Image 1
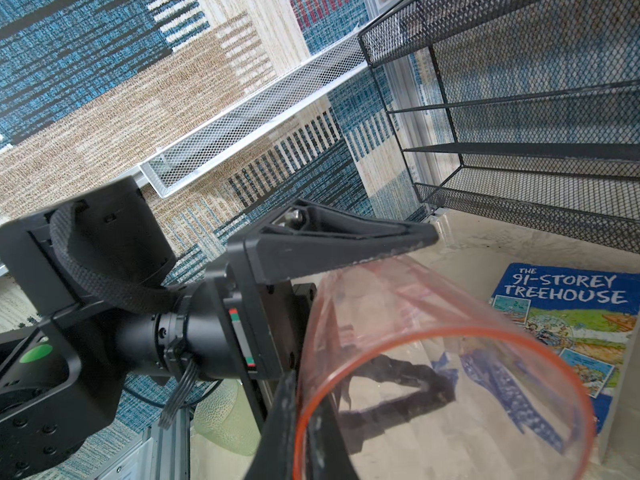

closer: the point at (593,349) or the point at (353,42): The point at (593,349).
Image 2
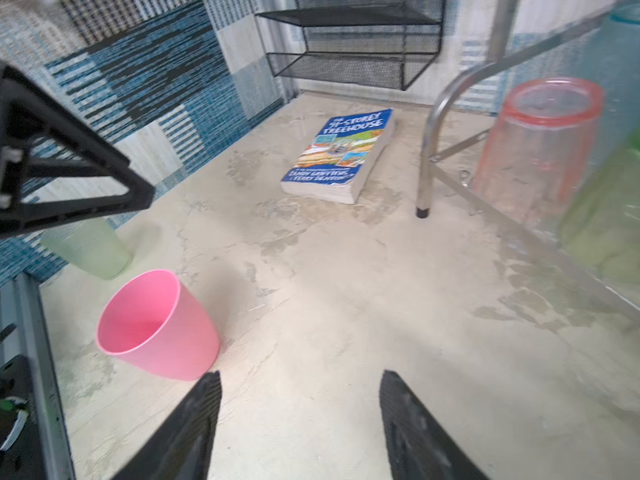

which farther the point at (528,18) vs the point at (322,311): The point at (528,18).
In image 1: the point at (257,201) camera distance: 51.5 cm.
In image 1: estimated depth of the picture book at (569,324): 32.9 cm.
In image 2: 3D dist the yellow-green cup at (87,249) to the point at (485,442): 50.2 cm.
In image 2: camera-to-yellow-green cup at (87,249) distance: 36.5 cm.
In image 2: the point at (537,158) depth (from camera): 23.6 cm.
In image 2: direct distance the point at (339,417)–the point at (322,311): 9.9 cm.
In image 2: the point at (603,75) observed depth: 25.9 cm.
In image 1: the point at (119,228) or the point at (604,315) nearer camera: The point at (119,228).
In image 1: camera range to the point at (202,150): 39.2 cm.
